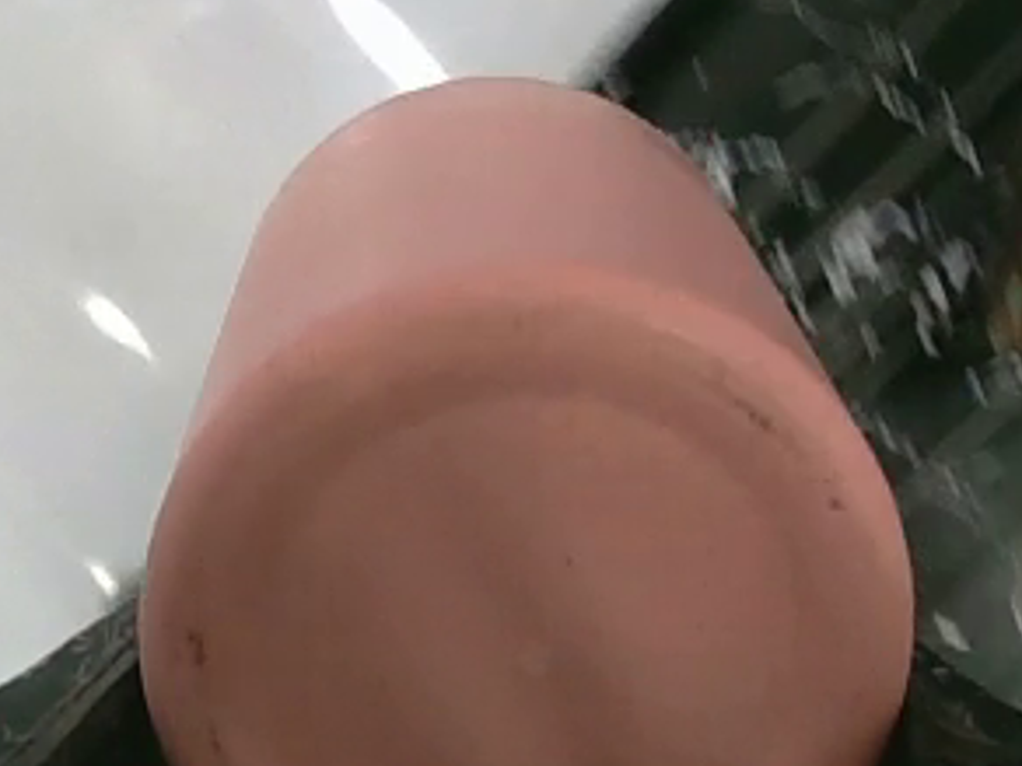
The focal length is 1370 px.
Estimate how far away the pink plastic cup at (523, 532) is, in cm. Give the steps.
Physical size ≈ 5.7 cm
Edge pixels: (164, 740), (816, 363)
Apparent size = sqrt((816 - 164)^2 + (740 - 363)^2) = 753 px
Distance = focal length * physical size / apparent size = 1370 * 5.7 / 753 = 10.4 cm
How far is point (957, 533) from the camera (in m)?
0.39
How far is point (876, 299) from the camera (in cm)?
40.7
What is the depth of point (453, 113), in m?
0.14
